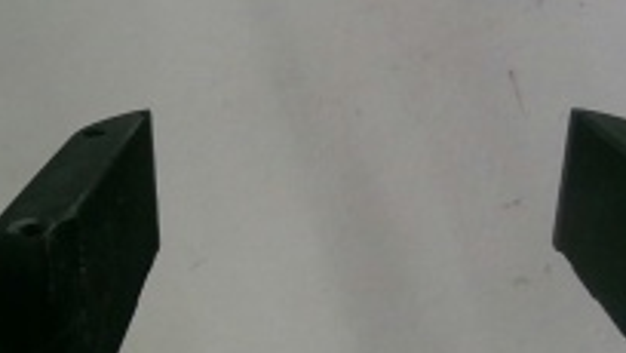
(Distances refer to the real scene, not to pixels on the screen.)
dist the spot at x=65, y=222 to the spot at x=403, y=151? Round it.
Estimated: 0.17 m.

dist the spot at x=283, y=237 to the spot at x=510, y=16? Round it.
Estimated: 0.11 m.

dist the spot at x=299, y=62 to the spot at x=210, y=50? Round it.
Estimated: 0.03 m.

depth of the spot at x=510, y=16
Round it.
The spot at x=510, y=16 sits about 0.22 m away.

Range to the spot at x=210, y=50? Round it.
I'd estimate 0.22 m.

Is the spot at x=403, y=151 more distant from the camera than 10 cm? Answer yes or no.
yes

